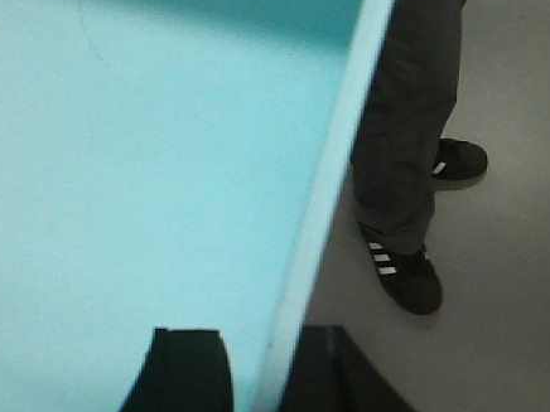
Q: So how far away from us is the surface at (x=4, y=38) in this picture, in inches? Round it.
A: It's roughly 8in from the lens.
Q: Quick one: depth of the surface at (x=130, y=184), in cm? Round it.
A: The depth is 21cm.
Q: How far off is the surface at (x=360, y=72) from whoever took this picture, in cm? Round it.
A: Roughly 12cm from the viewpoint.
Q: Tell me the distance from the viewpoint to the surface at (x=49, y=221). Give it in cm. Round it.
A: About 21cm from the camera.
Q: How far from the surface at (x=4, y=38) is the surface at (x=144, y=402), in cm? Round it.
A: Estimated: 17cm.
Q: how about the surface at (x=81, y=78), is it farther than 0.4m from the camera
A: No.
